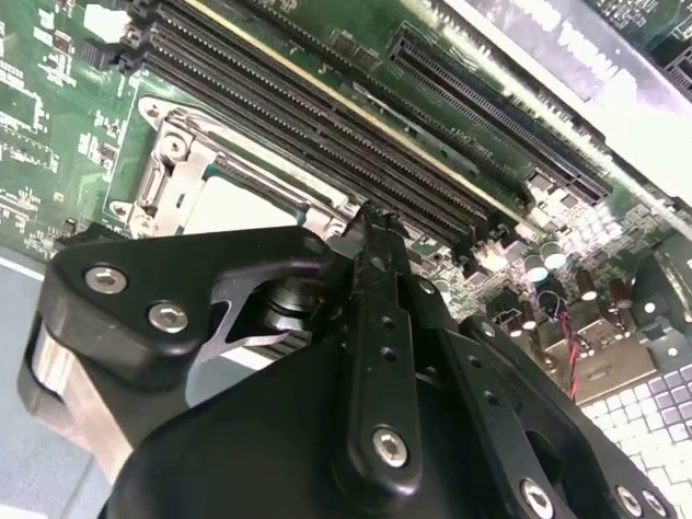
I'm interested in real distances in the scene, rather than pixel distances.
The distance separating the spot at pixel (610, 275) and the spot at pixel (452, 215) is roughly 8 cm.
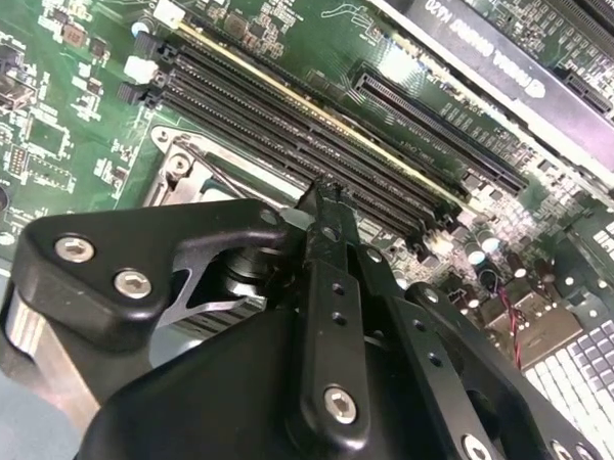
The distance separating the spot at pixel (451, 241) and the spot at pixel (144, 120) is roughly 15 cm.
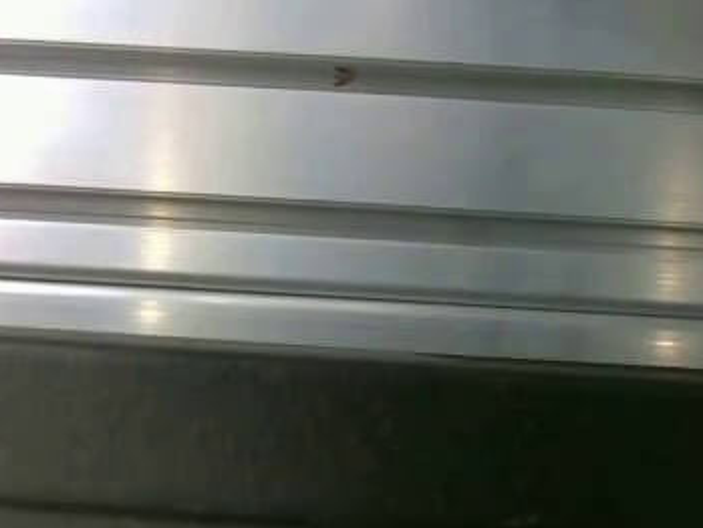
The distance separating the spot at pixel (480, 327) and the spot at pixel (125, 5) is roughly 13 cm.
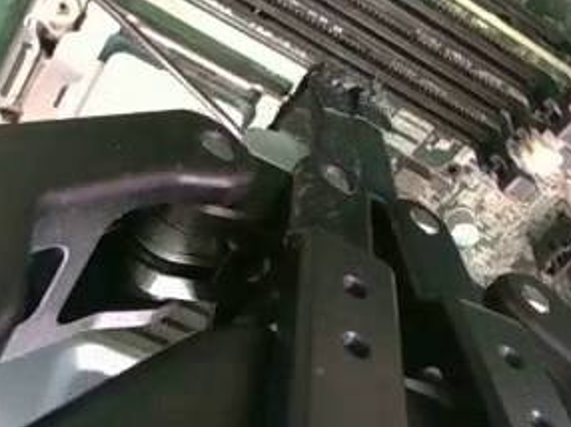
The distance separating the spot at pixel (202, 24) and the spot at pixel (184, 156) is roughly 10 cm.
